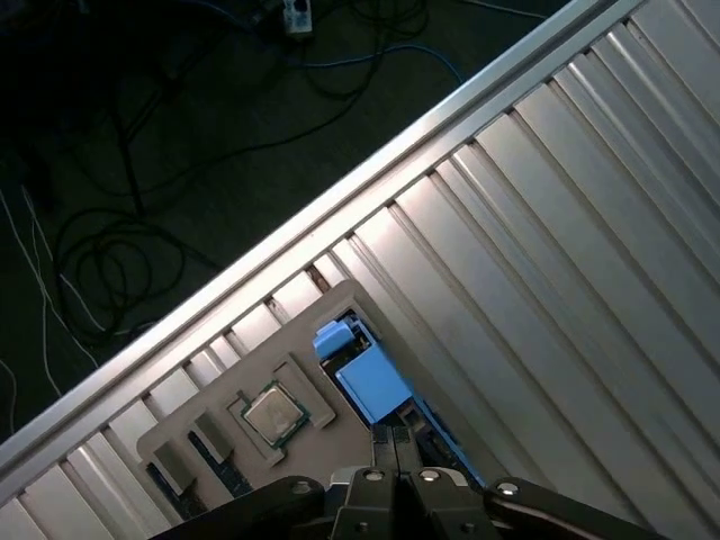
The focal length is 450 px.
The depth at the point at column 610, row 293 is 344 mm.
The distance from the point at column 307, row 34 to the point at column 483, row 394 is 1137 mm.
The nearer to the camera, of the point at column 483, row 394 and the point at column 446, row 29, is the point at column 483, row 394.
Given the point at column 602, row 109 and the point at column 383, row 119, the farther one from the lens is the point at column 383, row 119.
The range from the camera to the point at column 642, row 25 is 350 mm.
Judging by eye, the point at column 307, row 34 is 1177 mm from the camera.
From the point at column 383, row 119 to the point at column 446, row 29 it is 300 mm.
